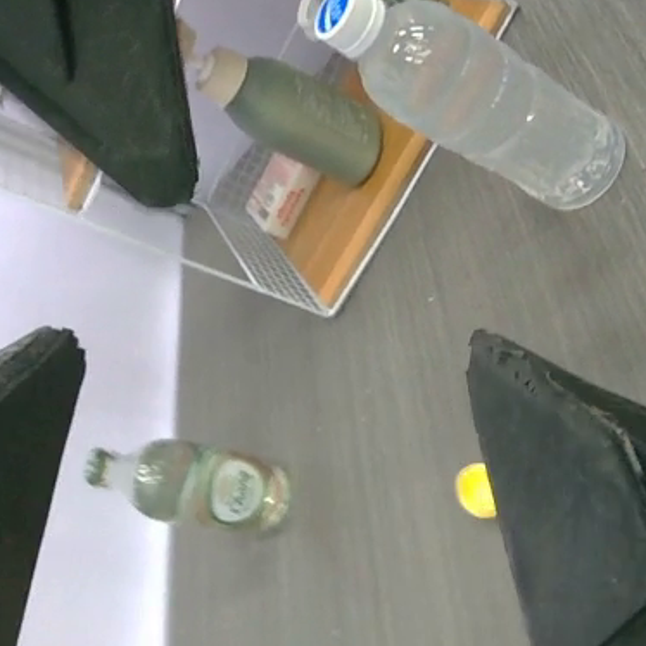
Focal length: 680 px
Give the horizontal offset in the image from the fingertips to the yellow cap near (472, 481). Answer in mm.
115mm right.
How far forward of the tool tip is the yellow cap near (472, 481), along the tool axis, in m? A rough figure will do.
I'd say 0.08m.
